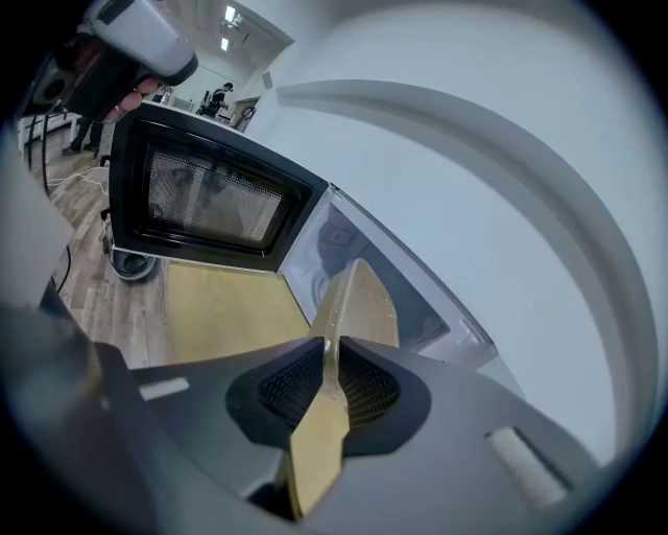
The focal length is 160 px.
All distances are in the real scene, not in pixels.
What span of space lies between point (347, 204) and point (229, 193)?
196 mm

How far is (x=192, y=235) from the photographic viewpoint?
8.64 inches

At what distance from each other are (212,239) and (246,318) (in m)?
0.16

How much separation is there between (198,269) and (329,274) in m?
0.31

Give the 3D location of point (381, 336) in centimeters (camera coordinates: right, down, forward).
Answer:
(6.2, 9.6, 18.8)

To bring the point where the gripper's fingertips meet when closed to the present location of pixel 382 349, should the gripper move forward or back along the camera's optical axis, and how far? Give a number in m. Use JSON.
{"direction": "back", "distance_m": 0.024}

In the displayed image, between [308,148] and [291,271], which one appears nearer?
[291,271]

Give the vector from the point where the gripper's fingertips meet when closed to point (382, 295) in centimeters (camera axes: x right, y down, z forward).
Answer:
(7.4, -0.9, 10.2)

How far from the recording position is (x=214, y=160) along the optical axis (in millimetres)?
164

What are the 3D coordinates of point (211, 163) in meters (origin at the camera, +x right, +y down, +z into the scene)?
(-0.171, -0.140, 0.166)

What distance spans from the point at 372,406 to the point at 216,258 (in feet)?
1.08

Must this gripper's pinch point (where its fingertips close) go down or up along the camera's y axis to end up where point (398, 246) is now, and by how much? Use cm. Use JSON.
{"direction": "up", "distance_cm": 7.6}

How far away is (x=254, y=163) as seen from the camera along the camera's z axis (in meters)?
0.19

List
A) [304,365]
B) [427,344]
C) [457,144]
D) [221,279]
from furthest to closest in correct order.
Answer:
[457,144]
[221,279]
[427,344]
[304,365]

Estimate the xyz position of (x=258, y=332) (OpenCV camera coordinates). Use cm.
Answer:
(-13.3, 12.3, 25.1)

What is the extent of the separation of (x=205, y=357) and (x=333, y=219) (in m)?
0.34

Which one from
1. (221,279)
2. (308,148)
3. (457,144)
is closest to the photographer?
(221,279)

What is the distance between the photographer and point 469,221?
369 millimetres

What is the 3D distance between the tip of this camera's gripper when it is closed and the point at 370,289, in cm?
10.5

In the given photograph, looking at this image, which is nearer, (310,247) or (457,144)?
(310,247)

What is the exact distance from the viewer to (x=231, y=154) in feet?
0.55

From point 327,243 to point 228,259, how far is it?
0.25 m

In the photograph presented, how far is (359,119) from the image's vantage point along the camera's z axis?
2.363ft

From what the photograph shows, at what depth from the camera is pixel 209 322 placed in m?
0.21

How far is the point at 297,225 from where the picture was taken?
30.5 cm

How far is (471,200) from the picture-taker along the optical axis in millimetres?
388
